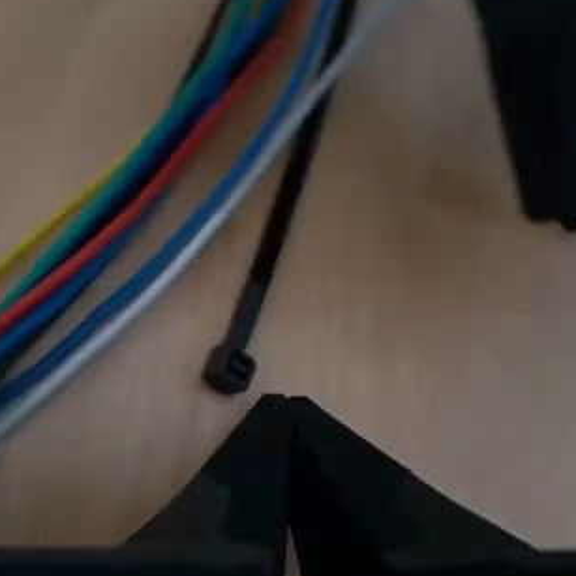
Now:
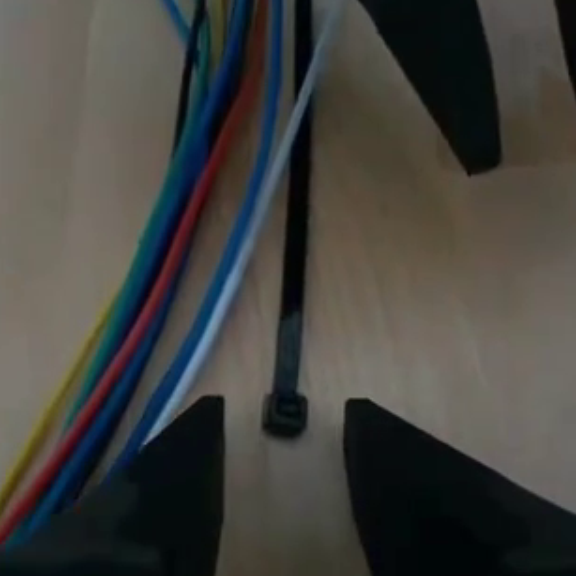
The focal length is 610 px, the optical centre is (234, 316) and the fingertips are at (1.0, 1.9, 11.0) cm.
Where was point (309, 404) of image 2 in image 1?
[256, 369]
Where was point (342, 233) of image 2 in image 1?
[327, 219]
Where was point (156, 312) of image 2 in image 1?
[132, 221]
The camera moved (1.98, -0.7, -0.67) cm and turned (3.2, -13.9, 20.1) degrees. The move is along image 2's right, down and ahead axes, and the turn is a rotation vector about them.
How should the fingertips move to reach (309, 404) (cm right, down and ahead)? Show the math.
Match in image 1: (256, 369)
Lens distortion: small
Corrected for the turn = (256, 369) rotated by (-3.2, 13.9, -20.1) degrees = (430, 368)
Disparity in x = 430 − 309 = 121 px
Pixels from centre = 430 − 234 = 196 px
Depth = (focal length × move right − pixels from centre × move ahead) / disparity = (610 × 1.98 − 196 × (-0.67)) / 121 = (1207.8 − (-131.32)) / 121 = 1339.12 / 121 = 11.1 cm
Right of the camera = (x − centre x) × depth / focal length = (309 − 234) × 11.1 / 610 = 1.4 cm
Down from the camera = (y − centre y) × depth / focal length = (404 − 316) × 11.1 / 610 = 1.6 cm
From the fingertips = (right, down, depth) − fingertips = (1.4, 1.6, 11.1) − (1.0, 1.9, 11.0) = (0.4, -0.3, 0.1) cm
Between the fingers? yes
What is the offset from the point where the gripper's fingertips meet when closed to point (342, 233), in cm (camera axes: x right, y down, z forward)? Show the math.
Match in image 1: (327, 219)
Lens distortion: small
Corrected for the turn = (327, 219) rotated by (-3.2, 13.9, -20.1) degrees = (446, 194)
Disparity in x = 446 − 342 = 104 px
Pixels from centre = 446 − 234 = 212 px
Depth = (focal length × move right − pixels from centre × move ahead) / disparity = (610 × 1.98 − 212 × (-0.67)) / 104 = (1207.8 − (-142.04)) / 104 = 1349.84 / 104 = 13.0 cm
Right of the camera = (x − centre x) × depth / focal length = (342 − 234) × 13.0 / 610 = 2.3 cm
Down from the camera = (y − centre y) × depth / focal length = (233 − 316) × 13.0 / 610 = -1.8 cm
From the fingertips = (right, down, depth) − fingertips = (2.3, -1.8, 13.0) − (1.0, 1.9, 11.0) = (1.3, -3.7, 2.0) cm
Between the fingers? no
